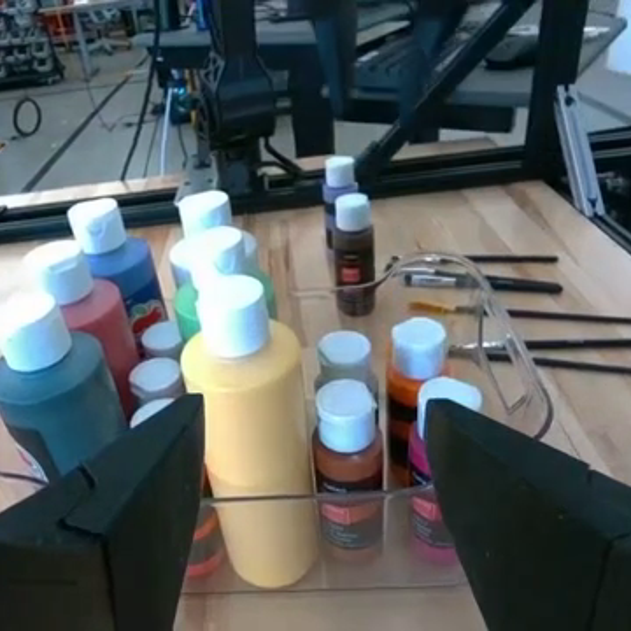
Camera distance of the green bottle located at 218,251? [centimeters] Digits only. 25.4
Camera distance of the small purple bottle located at 121,262? [centimeters] Digits only. 31.3
Is the small purple bottle located at 121,262 left or right of the gripper, and by how much? [centimeters] Digits only. Use signs: + is left. 9.0
Relative to the gripper, how far over to the left or right is the green bottle located at 218,251? [centimeters] Digits only. Use signs: + is left. 3.1
